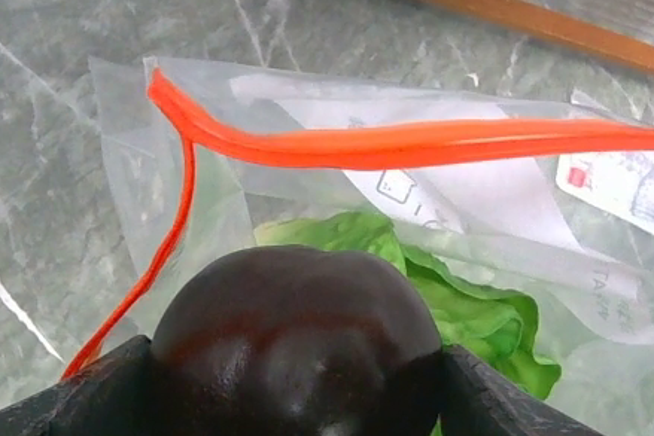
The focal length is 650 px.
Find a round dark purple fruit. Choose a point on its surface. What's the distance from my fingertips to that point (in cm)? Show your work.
Where the fingertips would meet: at (299, 353), depth ≈ 14.9 cm
Round dark purple fruit: at (294, 401), depth ≈ 11.4 cm
Forward = object depth − fingertip depth = 11.4 − 14.9 = -3.5 cm
Right of the fingertips ≈ 0.0 cm
Down from the fingertips ≈ 0.4 cm
Straight-line distance = √(forward² + right² + down²) = √((-3.5)² + 0.0² + 0.4²) = 3.5 cm
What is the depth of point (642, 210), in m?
0.488
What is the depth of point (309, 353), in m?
0.116
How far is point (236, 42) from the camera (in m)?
0.382
